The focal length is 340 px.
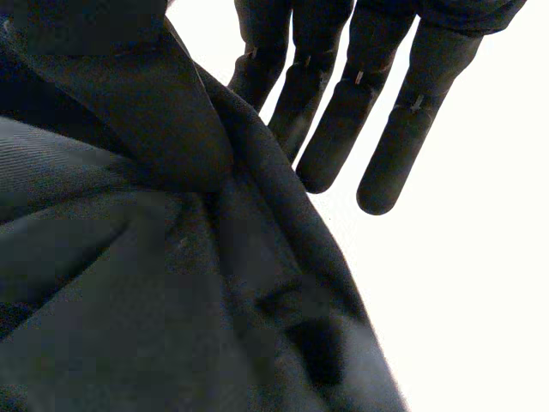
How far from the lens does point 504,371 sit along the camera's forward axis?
433 millimetres

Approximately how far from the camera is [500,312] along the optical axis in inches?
17.84

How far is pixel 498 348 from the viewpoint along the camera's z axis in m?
0.442

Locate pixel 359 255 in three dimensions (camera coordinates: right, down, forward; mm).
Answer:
(140, 82, 534)

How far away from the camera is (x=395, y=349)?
0.479 m

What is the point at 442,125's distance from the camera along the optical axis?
1.817ft

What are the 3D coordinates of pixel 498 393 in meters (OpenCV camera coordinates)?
(0.291, 0.244, 0.428)

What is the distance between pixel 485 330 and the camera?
1.482 feet

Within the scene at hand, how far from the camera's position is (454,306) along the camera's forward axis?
0.472 metres

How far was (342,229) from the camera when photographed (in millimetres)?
555

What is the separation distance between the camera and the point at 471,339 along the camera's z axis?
0.454m

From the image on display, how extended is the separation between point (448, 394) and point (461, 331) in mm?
83

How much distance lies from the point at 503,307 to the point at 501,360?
6.7cm

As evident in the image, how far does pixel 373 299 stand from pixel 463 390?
0.157 meters

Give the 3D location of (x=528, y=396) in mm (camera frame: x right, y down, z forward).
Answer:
(321, 241, 419)

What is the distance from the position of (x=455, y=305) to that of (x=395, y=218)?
14.8 centimetres
